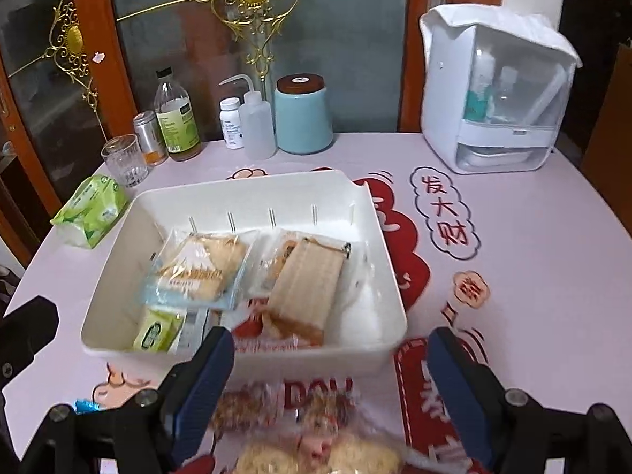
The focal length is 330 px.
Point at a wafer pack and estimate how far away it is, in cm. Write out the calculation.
Position in the image: (307, 282)
Opposite edges: (275, 280), (334, 297)
Size in pixels = sqrt((334 - 275)**2 + (297 - 280)**2) = 61 px
Actual size ~ 6.0 cm
Depth = focal length * actual size / size in pixels = 330 * 6.0 / 61 = 32.5 cm
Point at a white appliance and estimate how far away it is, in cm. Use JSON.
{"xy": [495, 89], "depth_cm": 45.0}
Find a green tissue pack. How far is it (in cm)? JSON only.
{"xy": [91, 209], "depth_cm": 45.4}
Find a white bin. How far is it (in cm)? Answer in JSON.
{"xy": [114, 298], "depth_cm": 30.9}
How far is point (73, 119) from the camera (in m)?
0.62
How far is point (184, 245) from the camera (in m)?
0.39
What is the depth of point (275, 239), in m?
0.44
